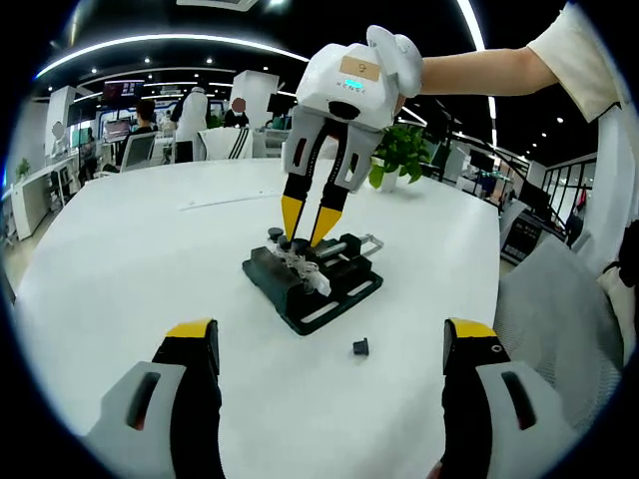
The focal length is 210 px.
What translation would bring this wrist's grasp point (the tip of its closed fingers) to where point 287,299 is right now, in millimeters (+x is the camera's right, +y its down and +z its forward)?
(-43, 9, 85)

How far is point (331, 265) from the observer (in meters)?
0.273

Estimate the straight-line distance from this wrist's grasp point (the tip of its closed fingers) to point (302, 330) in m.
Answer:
0.096

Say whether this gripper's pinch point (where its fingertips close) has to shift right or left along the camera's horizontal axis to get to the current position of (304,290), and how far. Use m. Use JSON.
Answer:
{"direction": "left", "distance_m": 0.027}

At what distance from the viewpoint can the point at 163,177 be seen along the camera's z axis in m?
0.614

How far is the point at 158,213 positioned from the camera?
14.26 inches

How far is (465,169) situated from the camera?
4.430 metres

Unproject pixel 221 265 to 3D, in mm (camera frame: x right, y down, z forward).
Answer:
(-148, 48, 268)

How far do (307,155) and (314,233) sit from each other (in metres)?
0.077

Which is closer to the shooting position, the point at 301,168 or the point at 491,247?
the point at 301,168

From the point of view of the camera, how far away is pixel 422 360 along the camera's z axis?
17.9 centimetres

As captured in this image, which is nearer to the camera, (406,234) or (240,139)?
(406,234)

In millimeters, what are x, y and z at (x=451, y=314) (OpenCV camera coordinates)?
(179, 119, 248)

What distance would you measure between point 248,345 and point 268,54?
5.189 m

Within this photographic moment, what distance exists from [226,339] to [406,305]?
226mm

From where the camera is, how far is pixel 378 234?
45.7cm

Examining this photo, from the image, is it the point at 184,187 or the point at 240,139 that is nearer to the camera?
the point at 184,187

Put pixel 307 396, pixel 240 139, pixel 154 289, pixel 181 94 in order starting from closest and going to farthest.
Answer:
pixel 307 396, pixel 154 289, pixel 240 139, pixel 181 94

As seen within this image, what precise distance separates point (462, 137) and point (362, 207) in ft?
20.411

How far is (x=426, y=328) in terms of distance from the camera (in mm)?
223

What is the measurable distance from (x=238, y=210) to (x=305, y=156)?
31.7cm

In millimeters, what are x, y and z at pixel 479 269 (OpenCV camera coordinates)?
(344, 86, 379)

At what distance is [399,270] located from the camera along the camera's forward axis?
33.5cm

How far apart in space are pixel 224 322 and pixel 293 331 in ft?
0.241

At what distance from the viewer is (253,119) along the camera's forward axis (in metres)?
4.260

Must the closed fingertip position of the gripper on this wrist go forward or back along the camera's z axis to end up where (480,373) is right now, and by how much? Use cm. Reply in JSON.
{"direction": "back", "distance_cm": 6.6}

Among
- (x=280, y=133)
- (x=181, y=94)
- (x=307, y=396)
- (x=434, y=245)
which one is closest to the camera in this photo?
(x=307, y=396)
